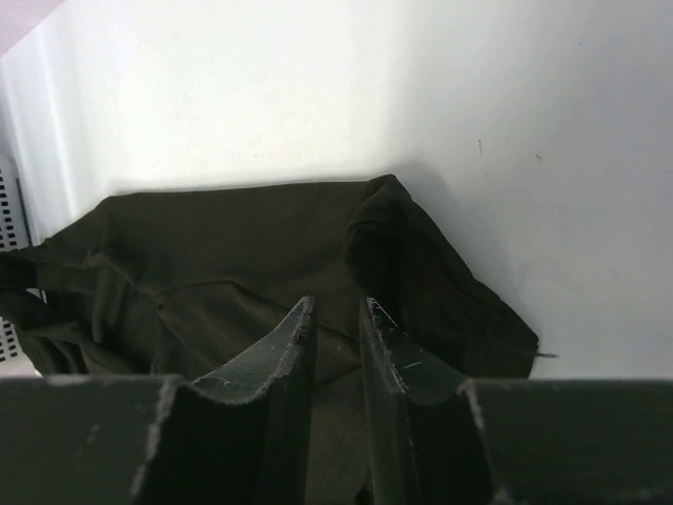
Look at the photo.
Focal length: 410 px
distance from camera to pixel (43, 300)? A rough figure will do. Its depth is about 20 inches.
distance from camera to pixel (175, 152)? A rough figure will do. Its depth is about 11 inches.
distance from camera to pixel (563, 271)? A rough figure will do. Its depth is about 5 inches.
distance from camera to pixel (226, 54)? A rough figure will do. Its depth is about 9 inches.
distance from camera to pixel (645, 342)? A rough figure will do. Its depth is about 5 inches.
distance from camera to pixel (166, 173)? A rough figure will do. Its depth is about 11 inches.
